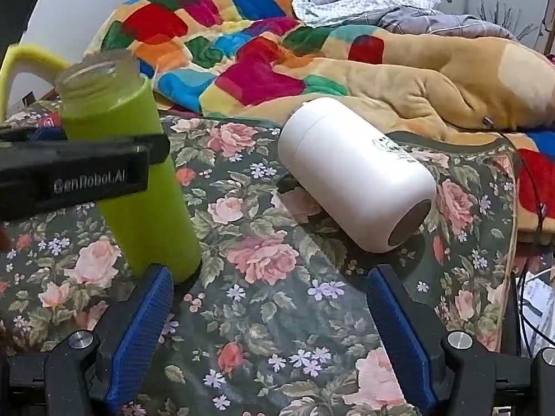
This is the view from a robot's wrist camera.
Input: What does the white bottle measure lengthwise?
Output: 14.9 cm.
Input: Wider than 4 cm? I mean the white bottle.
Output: Yes.
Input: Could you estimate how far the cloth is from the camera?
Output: 22.8 cm.
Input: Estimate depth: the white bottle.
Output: 25.3 cm.
